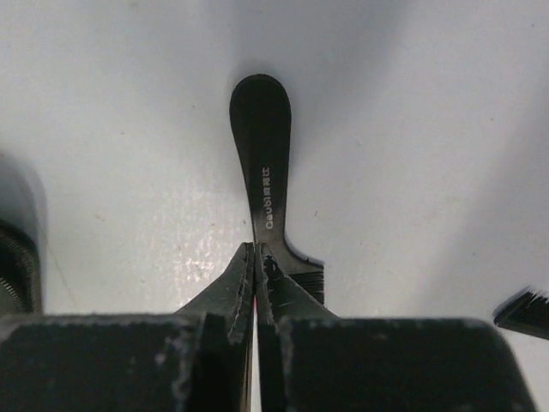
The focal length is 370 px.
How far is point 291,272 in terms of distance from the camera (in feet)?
0.590

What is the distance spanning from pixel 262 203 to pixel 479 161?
8.8cm

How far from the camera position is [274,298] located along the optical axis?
0.287 ft

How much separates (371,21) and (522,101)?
66 mm

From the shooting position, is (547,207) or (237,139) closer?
(237,139)

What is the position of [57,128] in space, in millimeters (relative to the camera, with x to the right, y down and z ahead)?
(-80, -29, 131)

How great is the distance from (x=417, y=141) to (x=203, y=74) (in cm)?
8.4

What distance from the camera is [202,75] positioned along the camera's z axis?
124mm

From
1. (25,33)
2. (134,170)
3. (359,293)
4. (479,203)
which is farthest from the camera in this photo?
(359,293)

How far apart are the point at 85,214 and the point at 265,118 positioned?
88 millimetres

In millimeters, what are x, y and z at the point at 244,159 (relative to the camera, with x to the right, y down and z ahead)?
(-12, -18, 142)

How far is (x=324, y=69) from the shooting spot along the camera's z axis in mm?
126

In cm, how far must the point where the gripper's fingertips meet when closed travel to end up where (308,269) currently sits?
4.1

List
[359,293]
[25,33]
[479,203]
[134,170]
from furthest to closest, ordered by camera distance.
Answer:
1. [359,293]
2. [479,203]
3. [134,170]
4. [25,33]

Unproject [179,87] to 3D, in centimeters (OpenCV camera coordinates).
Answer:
(-3.3, -4.1, 12.6)

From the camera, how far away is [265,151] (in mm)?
140

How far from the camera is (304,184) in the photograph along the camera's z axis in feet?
0.499

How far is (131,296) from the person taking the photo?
186mm

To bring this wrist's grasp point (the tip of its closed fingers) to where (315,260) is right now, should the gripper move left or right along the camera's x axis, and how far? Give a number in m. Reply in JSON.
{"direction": "right", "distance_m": 0.027}

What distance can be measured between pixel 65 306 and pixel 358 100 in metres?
0.175

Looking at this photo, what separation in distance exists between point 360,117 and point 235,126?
0.151 ft

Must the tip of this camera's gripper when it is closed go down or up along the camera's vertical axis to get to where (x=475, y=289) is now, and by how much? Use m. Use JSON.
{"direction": "down", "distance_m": 0.026}

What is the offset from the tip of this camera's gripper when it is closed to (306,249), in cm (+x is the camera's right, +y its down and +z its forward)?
(2.3, 0.2, 2.4)

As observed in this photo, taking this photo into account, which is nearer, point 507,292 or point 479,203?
point 479,203

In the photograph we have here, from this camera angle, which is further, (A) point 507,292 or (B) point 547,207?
(A) point 507,292

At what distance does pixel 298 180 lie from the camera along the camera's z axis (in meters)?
0.151

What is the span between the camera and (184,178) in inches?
5.78
